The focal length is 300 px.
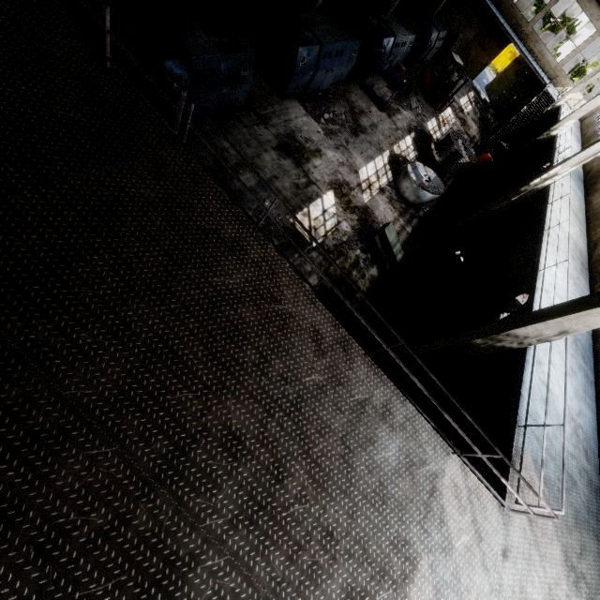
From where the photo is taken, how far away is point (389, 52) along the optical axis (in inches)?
665

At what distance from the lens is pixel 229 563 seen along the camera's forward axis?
94.7 inches

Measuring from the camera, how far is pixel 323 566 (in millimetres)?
2752

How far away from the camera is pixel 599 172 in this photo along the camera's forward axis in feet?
52.5

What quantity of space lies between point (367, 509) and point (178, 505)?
194 cm

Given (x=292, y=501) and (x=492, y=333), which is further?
(x=492, y=333)

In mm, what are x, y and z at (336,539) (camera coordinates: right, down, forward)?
(348, 2311, 2895)

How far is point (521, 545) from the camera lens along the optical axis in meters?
4.12

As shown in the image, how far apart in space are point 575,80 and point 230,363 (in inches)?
2444

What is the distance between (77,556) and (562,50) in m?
91.2

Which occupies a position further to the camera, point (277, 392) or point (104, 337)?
point (277, 392)

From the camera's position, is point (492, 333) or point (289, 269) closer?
point (289, 269)

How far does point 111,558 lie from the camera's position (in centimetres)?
208

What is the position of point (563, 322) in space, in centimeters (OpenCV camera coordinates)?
(484, 42, 550)

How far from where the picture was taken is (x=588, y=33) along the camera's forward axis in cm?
5547

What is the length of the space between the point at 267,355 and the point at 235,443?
2.94 feet

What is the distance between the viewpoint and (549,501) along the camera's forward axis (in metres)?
4.79

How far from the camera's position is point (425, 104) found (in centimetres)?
2002

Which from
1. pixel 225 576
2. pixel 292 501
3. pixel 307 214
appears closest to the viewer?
pixel 225 576

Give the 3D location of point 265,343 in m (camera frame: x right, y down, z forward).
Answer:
(-0.37, 0.48, 3.27)

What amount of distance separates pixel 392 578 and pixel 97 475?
2.99 meters

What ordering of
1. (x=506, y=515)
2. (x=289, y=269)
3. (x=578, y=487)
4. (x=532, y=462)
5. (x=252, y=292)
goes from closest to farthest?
(x=252, y=292), (x=289, y=269), (x=506, y=515), (x=532, y=462), (x=578, y=487)

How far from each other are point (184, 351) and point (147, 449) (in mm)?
839
